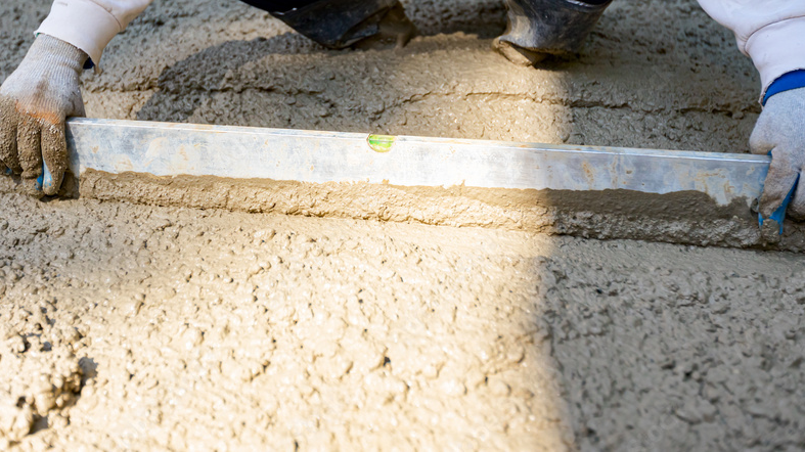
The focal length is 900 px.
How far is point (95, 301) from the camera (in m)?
0.935
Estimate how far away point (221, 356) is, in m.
0.867
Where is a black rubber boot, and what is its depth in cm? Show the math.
Location: (352, 17)
Edges: (271, 14), (412, 23)
Size in the image = √((412 - 271)² + (23 - 14)²) = 141 px
Physical size ≈ 20.2 cm
Depth = focal length × physical size / size in the image = 900 × 20.2 / 141 = 128.9 cm
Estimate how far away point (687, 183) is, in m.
0.967
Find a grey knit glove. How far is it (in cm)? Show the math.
Location: (35, 115)
Edges: (27, 190), (55, 39)
Size in the image = √((55 - 27)² + (190 - 39)²) = 154 px
Physical size ≈ 17.7 cm
Depth = focal length × physical size / size in the image = 900 × 17.7 / 154 = 103.4 cm
